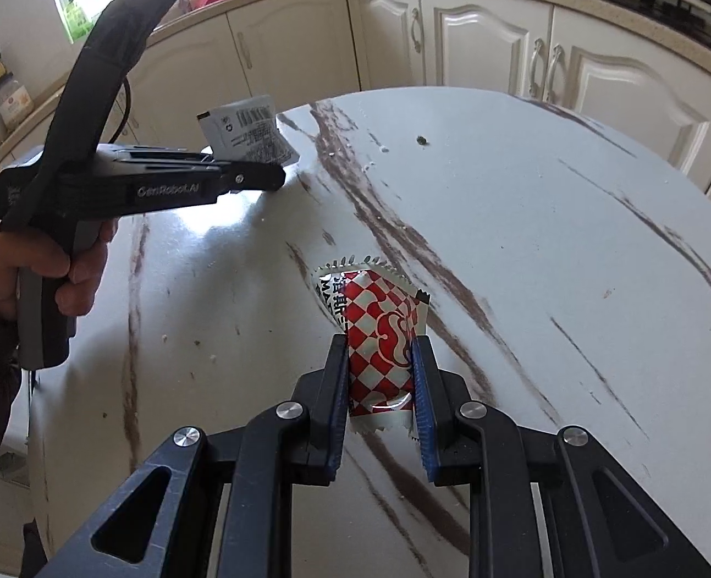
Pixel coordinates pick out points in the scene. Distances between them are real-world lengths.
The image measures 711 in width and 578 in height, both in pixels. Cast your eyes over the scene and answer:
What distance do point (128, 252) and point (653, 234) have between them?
379 mm

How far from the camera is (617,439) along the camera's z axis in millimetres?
107

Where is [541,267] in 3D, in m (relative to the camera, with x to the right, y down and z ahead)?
(0.098, -0.010, 0.162)

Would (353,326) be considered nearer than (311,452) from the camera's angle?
No

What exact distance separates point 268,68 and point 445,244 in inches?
45.55

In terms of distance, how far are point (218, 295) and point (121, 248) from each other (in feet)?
0.40

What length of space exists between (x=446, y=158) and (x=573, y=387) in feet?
0.56

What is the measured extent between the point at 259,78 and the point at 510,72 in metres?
0.84

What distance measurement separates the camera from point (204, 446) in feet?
0.23

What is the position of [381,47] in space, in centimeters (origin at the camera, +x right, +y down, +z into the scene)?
(7.7, -82.1, 95.0)

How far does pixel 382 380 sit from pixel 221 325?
0.341 feet

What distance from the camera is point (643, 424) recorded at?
106mm

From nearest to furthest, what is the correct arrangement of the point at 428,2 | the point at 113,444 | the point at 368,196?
the point at 113,444 < the point at 368,196 < the point at 428,2

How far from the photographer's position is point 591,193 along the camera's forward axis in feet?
0.60

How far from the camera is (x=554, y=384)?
12.9 cm

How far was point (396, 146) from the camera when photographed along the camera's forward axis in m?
0.24

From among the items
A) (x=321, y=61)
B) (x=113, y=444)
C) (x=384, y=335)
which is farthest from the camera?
(x=321, y=61)

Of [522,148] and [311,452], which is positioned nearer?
[311,452]

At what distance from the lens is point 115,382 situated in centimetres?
16.3

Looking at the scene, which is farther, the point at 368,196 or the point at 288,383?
the point at 368,196

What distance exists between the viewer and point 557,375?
13.0cm

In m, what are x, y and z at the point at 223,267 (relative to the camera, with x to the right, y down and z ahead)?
(-0.081, -0.012, 0.197)

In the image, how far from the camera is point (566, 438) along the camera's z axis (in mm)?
63
